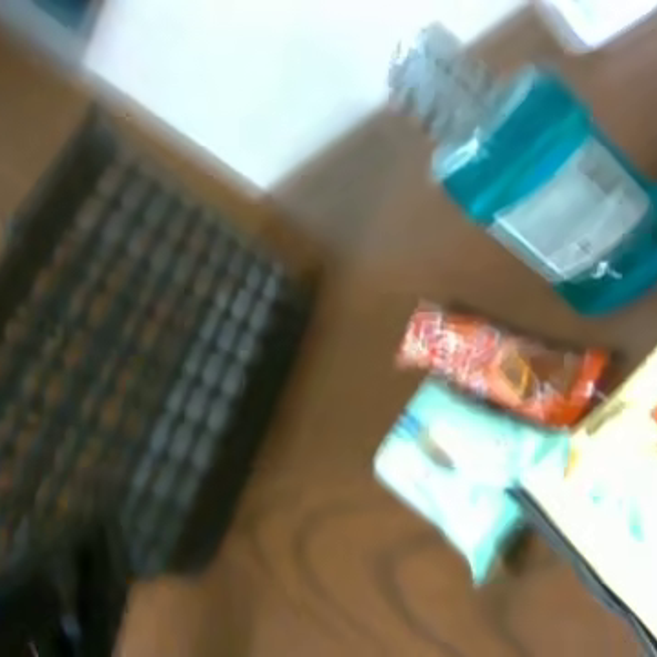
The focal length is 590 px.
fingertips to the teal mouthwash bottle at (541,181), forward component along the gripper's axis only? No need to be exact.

20 cm

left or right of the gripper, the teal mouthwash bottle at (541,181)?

right

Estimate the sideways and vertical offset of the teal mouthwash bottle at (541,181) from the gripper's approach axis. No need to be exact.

right 6 cm; up 2 cm

